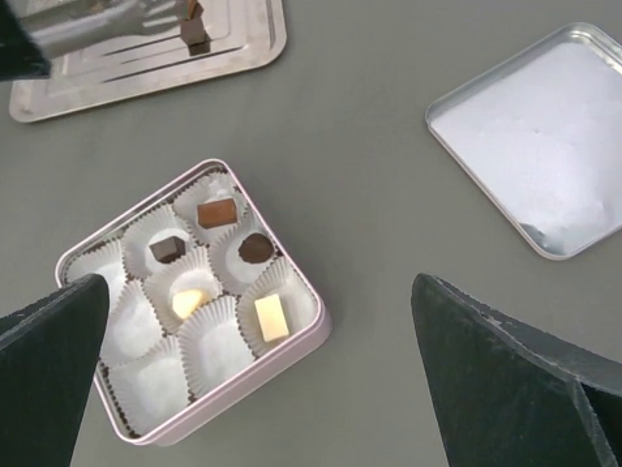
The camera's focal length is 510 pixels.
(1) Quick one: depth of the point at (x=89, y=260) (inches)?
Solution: 18 in.
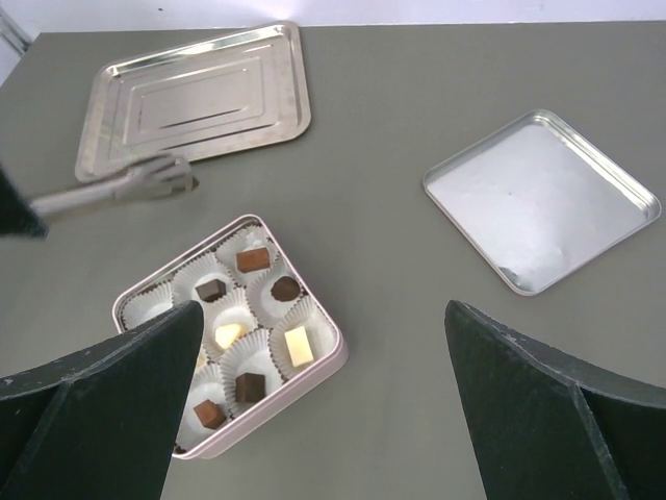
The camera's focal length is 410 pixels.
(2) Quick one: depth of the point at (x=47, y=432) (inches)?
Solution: 3 in.
